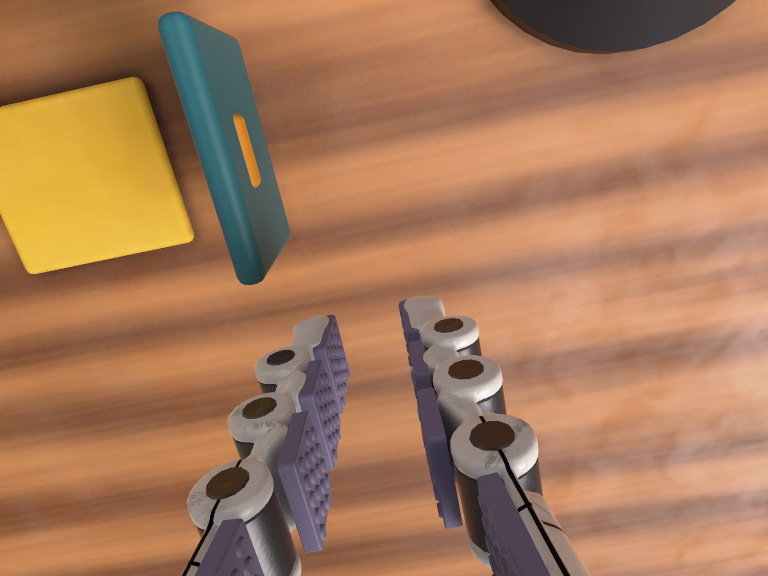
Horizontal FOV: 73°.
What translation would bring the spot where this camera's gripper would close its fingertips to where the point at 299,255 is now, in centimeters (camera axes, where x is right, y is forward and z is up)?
(-4.1, 12.3, 4.0)

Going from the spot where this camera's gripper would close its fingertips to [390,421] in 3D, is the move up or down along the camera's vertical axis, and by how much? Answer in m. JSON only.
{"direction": "down", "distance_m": 0.057}

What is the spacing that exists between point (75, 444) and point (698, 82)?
1.278 ft

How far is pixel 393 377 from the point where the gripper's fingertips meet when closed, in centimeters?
15.1

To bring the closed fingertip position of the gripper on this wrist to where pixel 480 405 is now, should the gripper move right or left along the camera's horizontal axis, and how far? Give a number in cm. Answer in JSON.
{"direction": "right", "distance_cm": 2.3}

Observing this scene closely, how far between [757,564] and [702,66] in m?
0.326

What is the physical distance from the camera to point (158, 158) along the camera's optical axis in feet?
0.807

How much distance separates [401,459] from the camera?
1.034ft

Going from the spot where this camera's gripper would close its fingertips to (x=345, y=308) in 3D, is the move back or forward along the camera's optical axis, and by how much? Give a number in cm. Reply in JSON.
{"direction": "forward", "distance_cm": 13.3}

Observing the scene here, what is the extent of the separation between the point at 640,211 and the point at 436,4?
144mm

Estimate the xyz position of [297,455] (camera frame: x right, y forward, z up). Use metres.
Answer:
(-0.016, 0.098, -0.032)

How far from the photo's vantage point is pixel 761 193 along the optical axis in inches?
10.36

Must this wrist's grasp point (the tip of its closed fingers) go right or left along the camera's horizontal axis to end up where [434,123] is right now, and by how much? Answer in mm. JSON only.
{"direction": "right", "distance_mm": 27}

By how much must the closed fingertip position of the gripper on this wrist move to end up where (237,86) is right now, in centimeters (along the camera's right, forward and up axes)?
(-5.0, 3.9, 9.6)

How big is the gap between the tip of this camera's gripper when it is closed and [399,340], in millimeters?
141

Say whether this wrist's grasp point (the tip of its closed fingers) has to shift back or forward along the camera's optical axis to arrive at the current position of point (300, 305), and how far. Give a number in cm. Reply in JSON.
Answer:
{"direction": "forward", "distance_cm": 13.2}

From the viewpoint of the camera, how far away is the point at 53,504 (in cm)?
32.3

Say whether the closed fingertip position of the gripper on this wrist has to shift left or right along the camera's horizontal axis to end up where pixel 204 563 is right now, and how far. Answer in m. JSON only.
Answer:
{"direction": "left", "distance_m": 0.024}

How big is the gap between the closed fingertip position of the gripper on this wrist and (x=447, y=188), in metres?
0.138

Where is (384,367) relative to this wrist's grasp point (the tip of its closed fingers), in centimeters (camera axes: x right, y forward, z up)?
(0.3, 14.6, -2.3)
